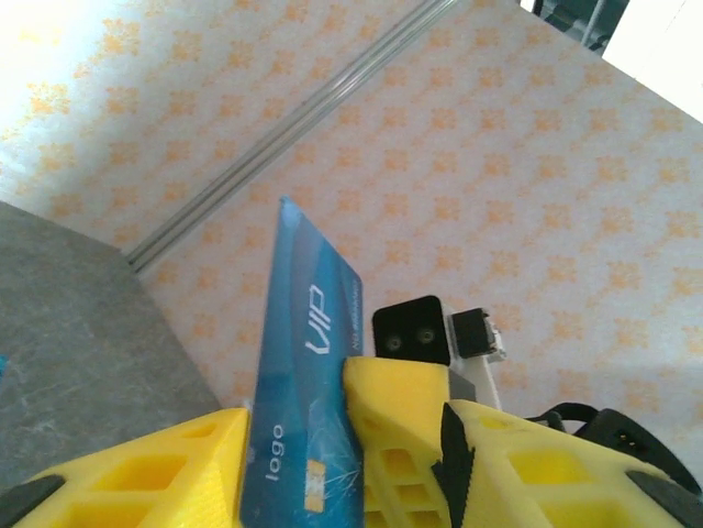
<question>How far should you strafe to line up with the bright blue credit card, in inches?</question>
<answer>left by 0.4</answer>
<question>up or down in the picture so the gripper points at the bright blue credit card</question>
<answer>down</answer>
